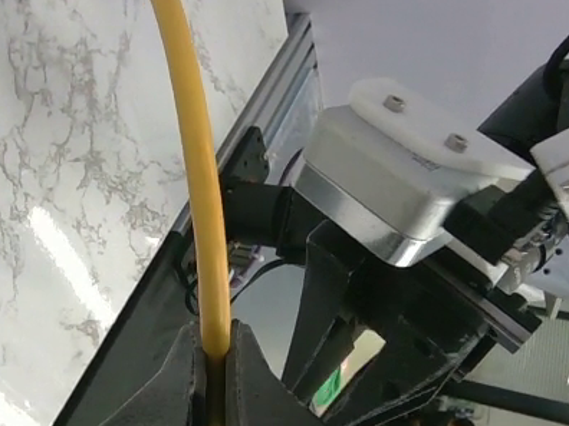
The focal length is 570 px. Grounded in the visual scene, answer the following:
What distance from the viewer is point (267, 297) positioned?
2.402 ft

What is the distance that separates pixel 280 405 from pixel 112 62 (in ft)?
1.174

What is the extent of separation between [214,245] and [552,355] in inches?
165.51

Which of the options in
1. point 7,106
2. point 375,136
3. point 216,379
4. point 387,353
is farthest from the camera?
point 7,106

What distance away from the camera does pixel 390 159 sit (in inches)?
5.50

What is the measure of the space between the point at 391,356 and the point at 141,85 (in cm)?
31.0

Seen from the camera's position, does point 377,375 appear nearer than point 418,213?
No

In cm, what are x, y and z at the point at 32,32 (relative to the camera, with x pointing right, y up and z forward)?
(-14.7, 10.6, 32.3)

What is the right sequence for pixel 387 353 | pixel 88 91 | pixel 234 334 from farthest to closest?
pixel 88 91 > pixel 387 353 > pixel 234 334

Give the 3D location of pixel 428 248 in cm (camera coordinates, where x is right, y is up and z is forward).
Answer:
(3.6, -0.9, 14.5)

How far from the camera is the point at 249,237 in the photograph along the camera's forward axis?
0.549 meters

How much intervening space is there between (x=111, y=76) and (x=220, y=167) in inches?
7.53

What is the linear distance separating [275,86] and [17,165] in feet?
1.305

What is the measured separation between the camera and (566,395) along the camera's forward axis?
3767 mm

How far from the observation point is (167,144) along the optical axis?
18.69 inches

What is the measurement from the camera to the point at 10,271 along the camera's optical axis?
325 millimetres

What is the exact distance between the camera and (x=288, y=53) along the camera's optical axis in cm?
69.5

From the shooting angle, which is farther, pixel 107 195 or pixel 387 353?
pixel 107 195

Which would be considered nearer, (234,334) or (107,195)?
(234,334)

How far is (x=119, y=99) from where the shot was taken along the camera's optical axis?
0.406 meters

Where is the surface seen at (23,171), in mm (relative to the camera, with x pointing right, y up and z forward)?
(-157, 26, 327)

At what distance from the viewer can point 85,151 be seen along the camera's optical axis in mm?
377
